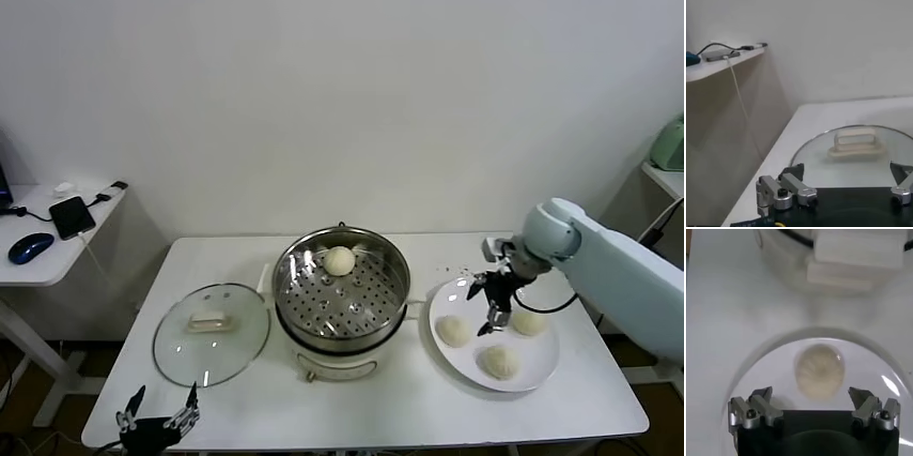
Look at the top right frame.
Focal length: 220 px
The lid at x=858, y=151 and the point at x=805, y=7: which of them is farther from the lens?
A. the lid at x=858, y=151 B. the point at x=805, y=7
B

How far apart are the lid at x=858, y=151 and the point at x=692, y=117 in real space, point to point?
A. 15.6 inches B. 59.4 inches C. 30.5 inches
C

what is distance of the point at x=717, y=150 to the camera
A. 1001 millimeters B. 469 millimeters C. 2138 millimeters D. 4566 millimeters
A

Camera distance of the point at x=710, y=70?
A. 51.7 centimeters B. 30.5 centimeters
A

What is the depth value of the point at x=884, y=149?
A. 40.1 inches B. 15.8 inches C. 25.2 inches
B

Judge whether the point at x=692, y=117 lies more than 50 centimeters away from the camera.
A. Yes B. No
A

